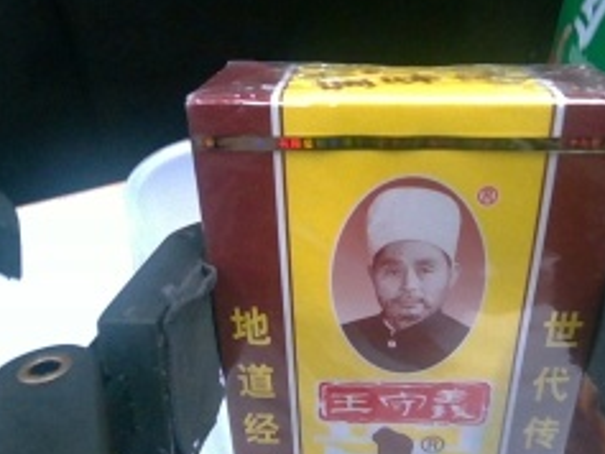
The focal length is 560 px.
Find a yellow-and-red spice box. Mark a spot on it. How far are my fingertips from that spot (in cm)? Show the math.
Where the fingertips would meet: at (392, 266), depth ≈ 11.2 cm
Yellow-and-red spice box: at (412, 187), depth ≈ 7.5 cm
Ahead = object depth - fingertip depth = 7.5 - 11.2 = -3.7 cm
Right of the fingertips ≈ 0.0 cm
Down from the fingertips ≈ -1.3 cm
Total distance = √(ahead² + right² + down²) = √((-3.7)² + 0.0² + (-1.3)²) = 3.9 cm
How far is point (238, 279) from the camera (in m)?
0.080
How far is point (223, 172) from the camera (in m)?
0.074
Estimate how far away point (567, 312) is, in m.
0.081
